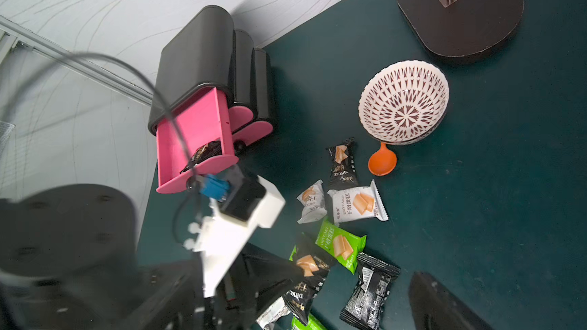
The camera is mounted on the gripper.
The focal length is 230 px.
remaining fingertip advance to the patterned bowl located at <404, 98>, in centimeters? 28.7 centimeters
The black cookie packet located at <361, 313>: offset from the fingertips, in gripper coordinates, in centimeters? 8.5 centimeters to the right, then 21.3 centimeters down, then 12.2 centimeters forward
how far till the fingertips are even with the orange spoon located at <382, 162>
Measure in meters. 0.249 meters
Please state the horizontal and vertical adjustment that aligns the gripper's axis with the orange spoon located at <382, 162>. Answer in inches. 5.1 inches to the right, then 2.9 inches down
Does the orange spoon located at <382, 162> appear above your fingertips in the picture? yes
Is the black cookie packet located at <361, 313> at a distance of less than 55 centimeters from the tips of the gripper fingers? yes
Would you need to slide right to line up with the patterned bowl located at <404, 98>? yes
